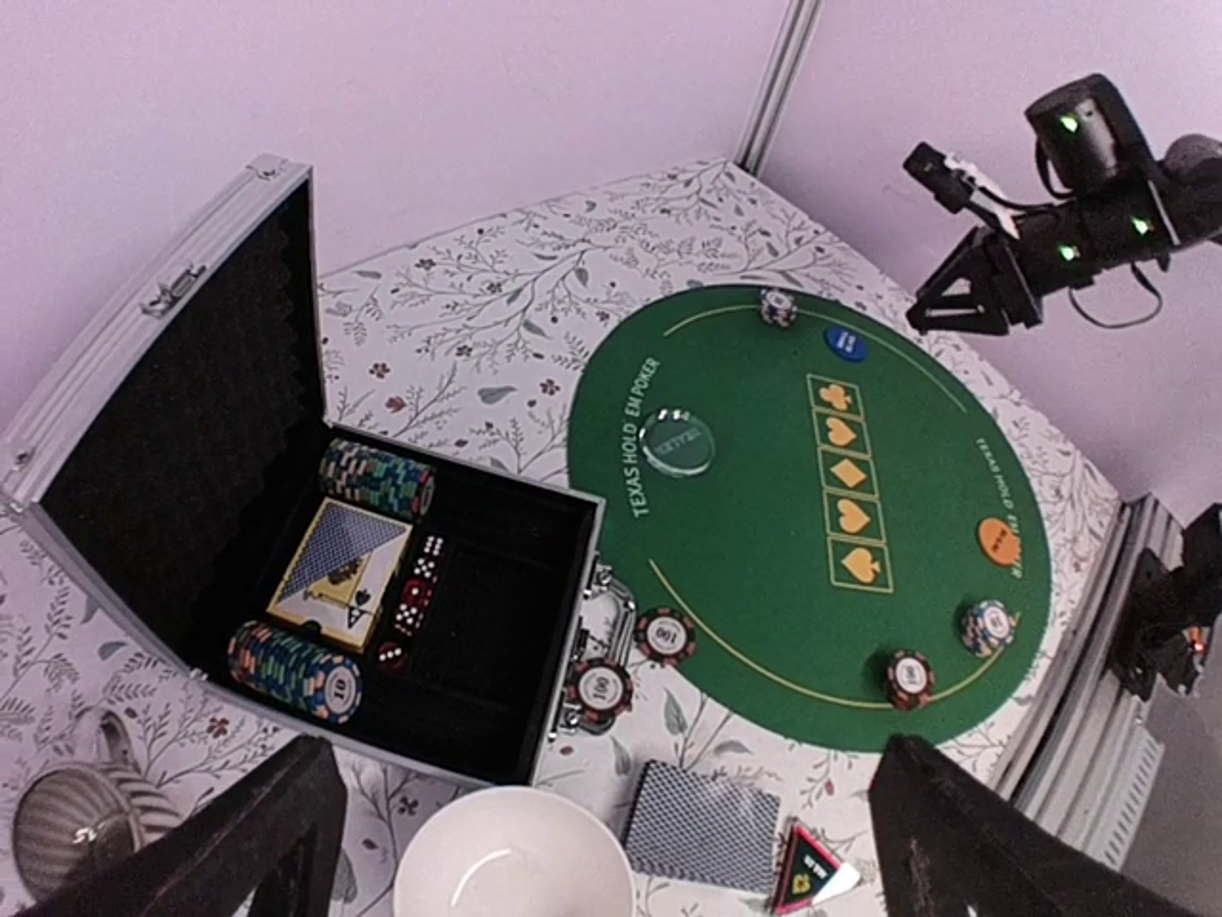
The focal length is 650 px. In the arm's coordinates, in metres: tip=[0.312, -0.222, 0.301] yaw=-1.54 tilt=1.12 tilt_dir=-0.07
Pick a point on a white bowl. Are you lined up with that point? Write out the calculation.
White bowl: pixel (506, 851)
Spot straight below the gripper: (506, 849)
Offset right in the image ≈ 0.000 m
Offset up in the image ≈ -0.001 m
Image right, in the arm's axes = (cos(yaw), sin(yaw)) = (cos(-1.54), sin(-1.54)) = (0.031, -1.000)
Image up, in the arm's axes = (-sin(yaw), cos(yaw)) = (1.000, 0.031)
Move = offset right × image right + offset up × image up = 0.000 × (0.031, -1.000) + (-0.001) × (1.000, 0.031) = (-0.001, 0.000) m
Goal = tip + move = (0.312, -0.222) + (-0.001, 0.000) = (0.311, -0.222) m
Length of the move = √((-0.001)² + 0.000²) = 0.001 m
Lined up (within 0.02 m)? 0.001 < 0.02, so yes
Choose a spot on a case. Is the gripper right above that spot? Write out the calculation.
Case: pixel (163, 453)
Spot straight below the gripper: (506, 849)
Offset right in the image ≈ -0.179 m
Offset up in the image ≈ 0.135 m
Image right, in the arm's axes = (cos(yaw), sin(yaw)) = (cos(-1.54), sin(-1.54)) = (0.031, -1.000)
Image up, in the arm's axes = (-sin(yaw), cos(yaw)) = (1.000, 0.031)
Move = offset right × image right + offset up × image up = -0.179 × (0.031, -1.000) + 0.135 × (1.000, 0.031) = (0.129, 0.183) m
Goal = tip + move = (0.312, -0.222) + (0.129, 0.183) = (0.441, -0.039) m
Length of the move = √(0.129² + 0.183²) = 0.224 m
Lined up (within 0.02 m)? 0.224 ≥ 0.02, so no
